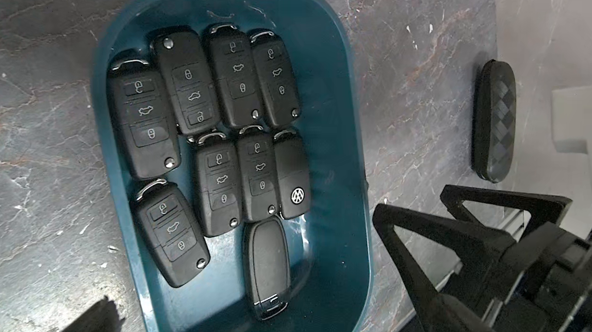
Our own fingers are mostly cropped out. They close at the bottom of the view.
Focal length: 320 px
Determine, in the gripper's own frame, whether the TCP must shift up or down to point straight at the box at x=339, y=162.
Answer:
Down.
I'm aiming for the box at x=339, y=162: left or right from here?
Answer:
Right.
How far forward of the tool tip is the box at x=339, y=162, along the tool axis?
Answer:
About 6.1 inches.
